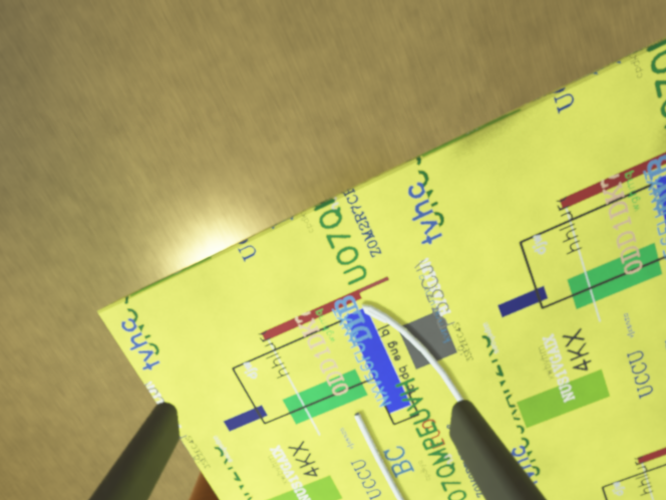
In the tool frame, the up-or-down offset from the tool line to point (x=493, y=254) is three centimetres up.
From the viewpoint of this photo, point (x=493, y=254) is twenty-one centimetres away.
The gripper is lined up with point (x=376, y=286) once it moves four centimetres to the right and one centimetre up.
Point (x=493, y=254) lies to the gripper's right.
